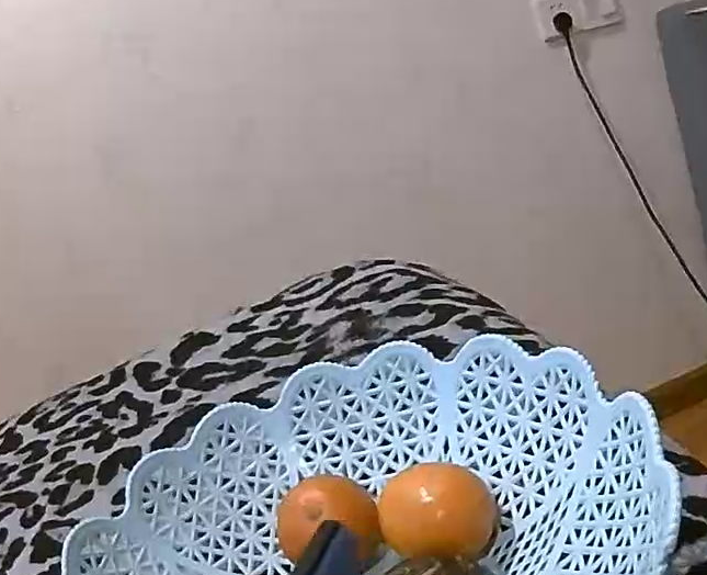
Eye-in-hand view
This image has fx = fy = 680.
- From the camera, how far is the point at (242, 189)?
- 1.22 meters
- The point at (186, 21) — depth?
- 1.14 meters
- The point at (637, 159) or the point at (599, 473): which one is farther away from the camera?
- the point at (637, 159)
